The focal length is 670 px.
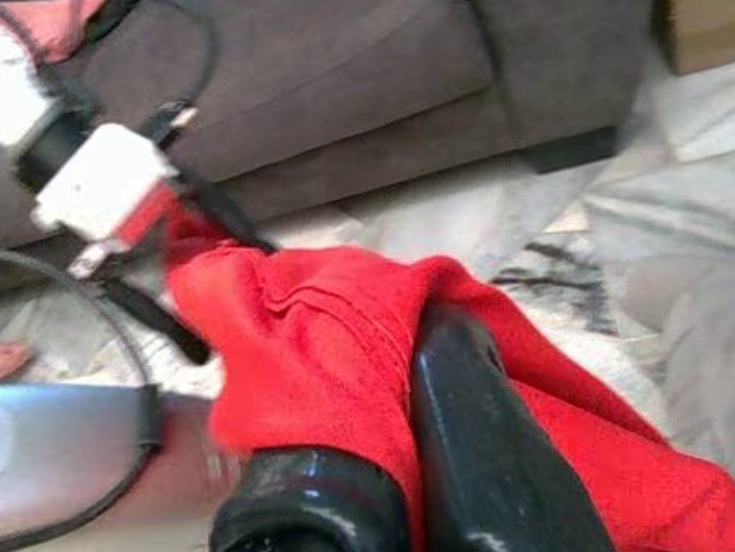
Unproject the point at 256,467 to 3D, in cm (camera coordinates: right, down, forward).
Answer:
(-1.0, 1.8, 6.0)

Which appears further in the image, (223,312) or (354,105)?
(354,105)

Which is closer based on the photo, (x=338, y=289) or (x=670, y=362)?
(x=338, y=289)

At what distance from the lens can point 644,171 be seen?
102.7cm

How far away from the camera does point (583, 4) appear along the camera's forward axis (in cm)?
87.1

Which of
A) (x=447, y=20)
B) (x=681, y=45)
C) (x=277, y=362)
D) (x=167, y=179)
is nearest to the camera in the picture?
(x=277, y=362)

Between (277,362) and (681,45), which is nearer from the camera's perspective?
(277,362)

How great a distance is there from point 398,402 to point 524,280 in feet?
3.132

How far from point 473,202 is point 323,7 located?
1.336 feet

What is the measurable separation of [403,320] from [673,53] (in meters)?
1.159

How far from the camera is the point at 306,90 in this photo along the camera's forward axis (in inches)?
37.48

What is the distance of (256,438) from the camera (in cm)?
6.3

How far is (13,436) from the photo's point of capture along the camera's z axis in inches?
10.60

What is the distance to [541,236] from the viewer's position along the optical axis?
1.027 meters

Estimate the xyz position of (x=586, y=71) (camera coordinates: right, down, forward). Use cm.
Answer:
(29.6, -27.9, 93.1)

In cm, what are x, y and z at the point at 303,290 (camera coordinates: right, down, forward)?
(-0.8, 0.2, 7.9)

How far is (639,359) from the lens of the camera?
2.835ft

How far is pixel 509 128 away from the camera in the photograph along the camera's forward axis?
3.338ft

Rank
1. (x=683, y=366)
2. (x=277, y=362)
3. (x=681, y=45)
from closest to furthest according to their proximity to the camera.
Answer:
1. (x=277, y=362)
2. (x=683, y=366)
3. (x=681, y=45)

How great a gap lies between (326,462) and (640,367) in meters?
0.876

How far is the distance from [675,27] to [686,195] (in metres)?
0.270

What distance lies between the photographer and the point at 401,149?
3.489 ft

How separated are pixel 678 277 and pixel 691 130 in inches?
12.81
